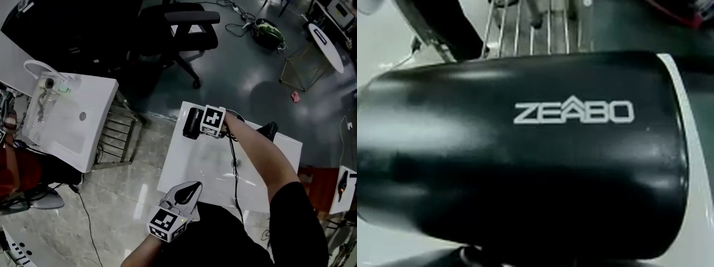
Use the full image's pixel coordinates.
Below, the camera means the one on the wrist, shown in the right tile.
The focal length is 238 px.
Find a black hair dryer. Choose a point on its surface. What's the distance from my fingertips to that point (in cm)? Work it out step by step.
Where the fingertips would meet: pixel (507, 247), depth ≈ 10.7 cm
Black hair dryer: pixel (514, 155), depth ≈ 7.1 cm
Forward = object depth - fingertip depth = 7.1 - 10.7 = -3.6 cm
Right of the fingertips ≈ 0.4 cm
Down from the fingertips ≈ -4.7 cm
Distance = √(forward² + right² + down²) = √((-3.6)² + 0.4² + (-4.7)²) = 5.9 cm
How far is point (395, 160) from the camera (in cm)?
7.9
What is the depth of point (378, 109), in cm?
8.5
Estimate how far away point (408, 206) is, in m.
0.081
